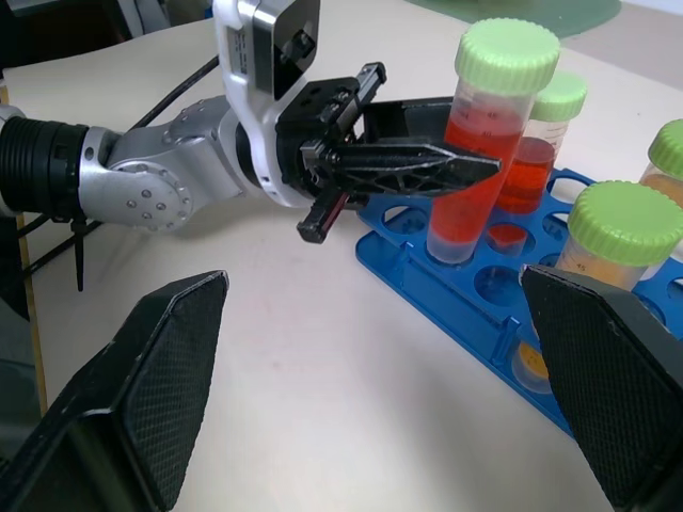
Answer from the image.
Q: Compare the depth of the spot at pixel (38,138) and the spot at pixel (635,321); which is closer to the camera?
A: spot at pixel (635,321)
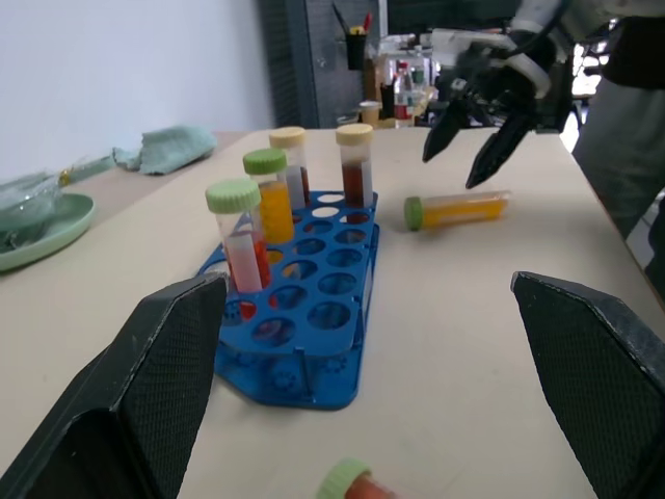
Q: Compare the depth of the spot at pixel (534,63) and the spot at pixel (432,482); which is closer to the camera?
A: spot at pixel (432,482)
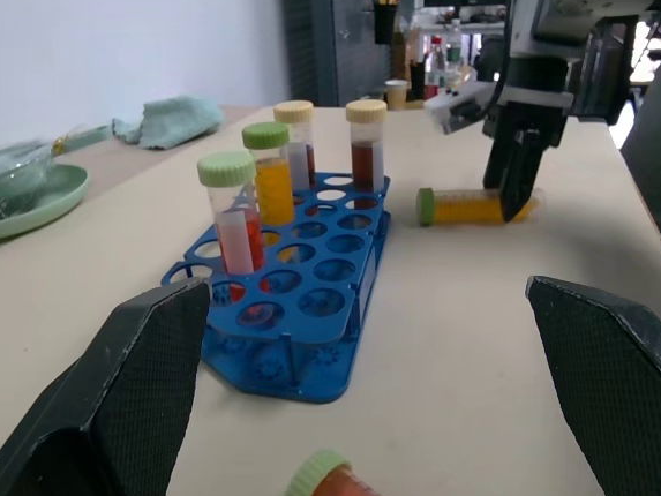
Q: Compare the depth of the spot at pixel (7,255) and the spot at pixel (243,283); which is closer to the camera?
A: spot at pixel (243,283)
